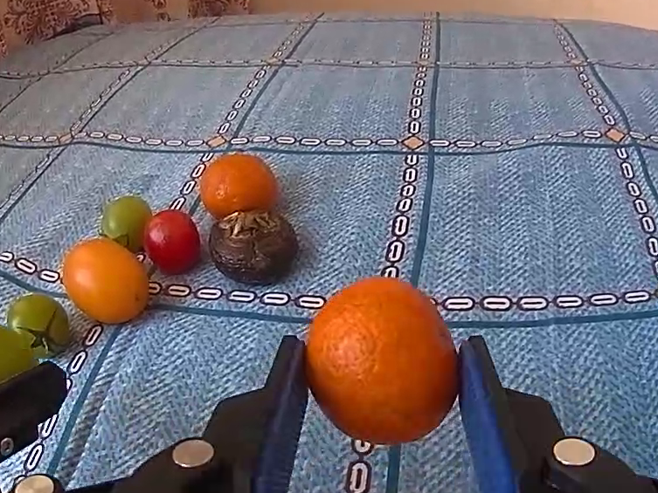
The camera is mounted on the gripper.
Seen from the camera, of the small orange fruit at 382,357 and the blue patterned cloth the further one is the blue patterned cloth.
The real-world width of the small orange fruit at 382,357 is close to 32 millimeters.
